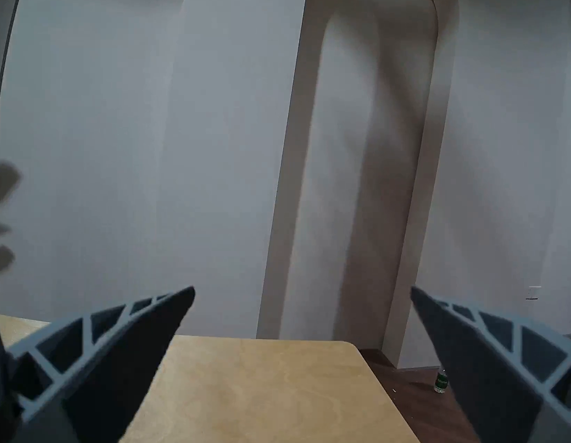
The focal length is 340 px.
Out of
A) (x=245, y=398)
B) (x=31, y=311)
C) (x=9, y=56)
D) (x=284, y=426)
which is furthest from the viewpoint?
(x=31, y=311)

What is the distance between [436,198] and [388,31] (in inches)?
35.24

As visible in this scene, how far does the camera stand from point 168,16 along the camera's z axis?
4.559 feet

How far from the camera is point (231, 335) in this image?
5.091 feet

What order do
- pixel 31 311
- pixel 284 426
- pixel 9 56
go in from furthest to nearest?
pixel 31 311
pixel 9 56
pixel 284 426

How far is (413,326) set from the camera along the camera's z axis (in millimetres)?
1750

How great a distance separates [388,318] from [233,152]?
1.297m

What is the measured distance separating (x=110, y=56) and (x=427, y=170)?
160.2cm

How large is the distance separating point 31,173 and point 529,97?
2.549 metres

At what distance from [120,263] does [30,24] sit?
1156mm

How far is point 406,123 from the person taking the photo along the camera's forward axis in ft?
5.684

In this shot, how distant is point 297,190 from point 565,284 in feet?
7.296

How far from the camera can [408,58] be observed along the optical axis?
1.662 meters

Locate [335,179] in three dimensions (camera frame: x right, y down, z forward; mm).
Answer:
(252, -210, 1713)

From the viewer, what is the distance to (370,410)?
0.383 metres

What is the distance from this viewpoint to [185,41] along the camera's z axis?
4.164 ft

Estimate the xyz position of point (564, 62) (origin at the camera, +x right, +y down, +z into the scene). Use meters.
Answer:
(1.666, -0.935, 1.673)

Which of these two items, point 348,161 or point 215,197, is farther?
point 348,161

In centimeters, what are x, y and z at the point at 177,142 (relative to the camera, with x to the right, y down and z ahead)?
(-43.9, -31.3, 134.5)

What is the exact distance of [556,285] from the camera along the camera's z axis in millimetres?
2230

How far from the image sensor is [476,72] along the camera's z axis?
1558mm

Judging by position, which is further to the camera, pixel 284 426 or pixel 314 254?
pixel 314 254

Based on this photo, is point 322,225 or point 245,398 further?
point 322,225
